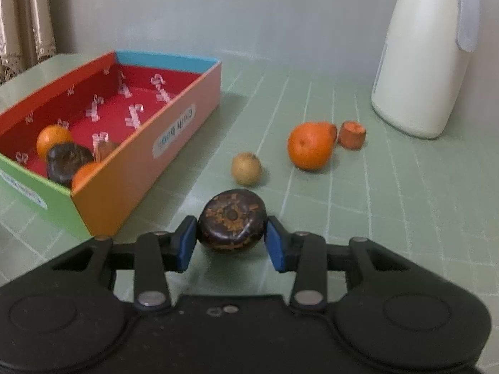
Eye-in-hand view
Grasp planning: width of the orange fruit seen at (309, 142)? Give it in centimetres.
4.1 cm.

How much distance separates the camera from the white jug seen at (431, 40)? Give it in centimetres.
22.7 cm.

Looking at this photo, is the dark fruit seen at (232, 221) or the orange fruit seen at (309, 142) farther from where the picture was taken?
The orange fruit.

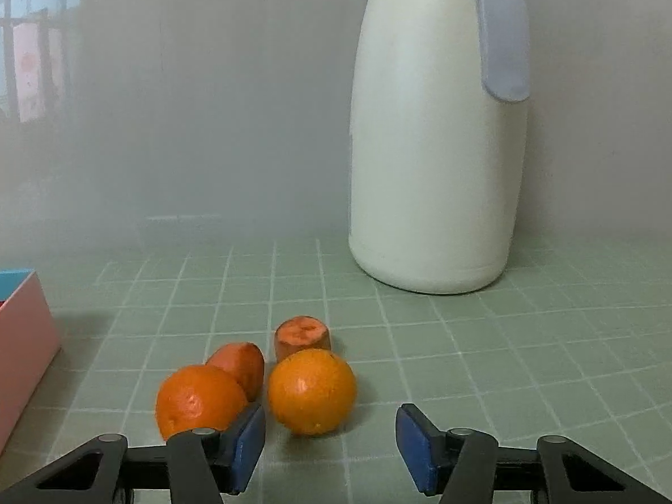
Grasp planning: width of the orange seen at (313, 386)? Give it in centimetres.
3.8 cm.

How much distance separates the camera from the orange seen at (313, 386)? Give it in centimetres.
17.2 cm.

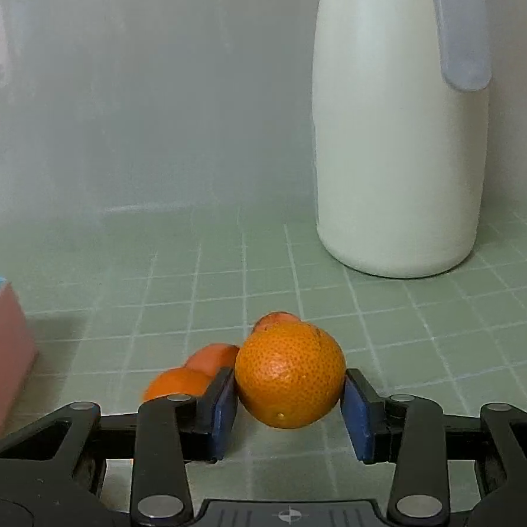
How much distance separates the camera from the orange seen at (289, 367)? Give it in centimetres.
13.0 cm.

